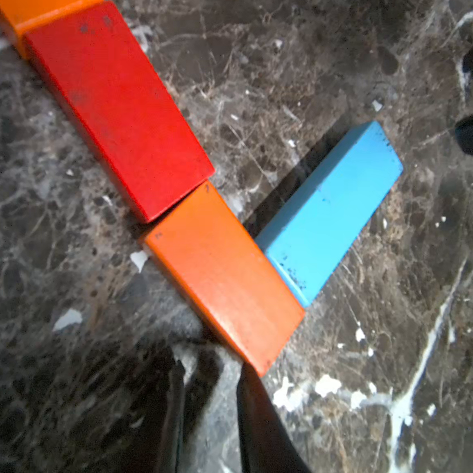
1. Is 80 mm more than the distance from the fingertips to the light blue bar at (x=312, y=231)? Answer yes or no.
Yes
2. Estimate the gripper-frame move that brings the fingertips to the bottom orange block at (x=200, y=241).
Left by 2 mm, up by 41 mm, forward by 15 mm
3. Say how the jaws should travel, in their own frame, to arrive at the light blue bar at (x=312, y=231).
Right by 42 mm, up by 34 mm, forward by 34 mm
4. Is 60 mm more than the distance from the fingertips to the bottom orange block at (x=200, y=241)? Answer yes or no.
Yes
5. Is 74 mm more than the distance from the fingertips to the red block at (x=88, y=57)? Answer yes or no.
No
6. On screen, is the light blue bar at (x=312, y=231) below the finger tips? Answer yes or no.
No
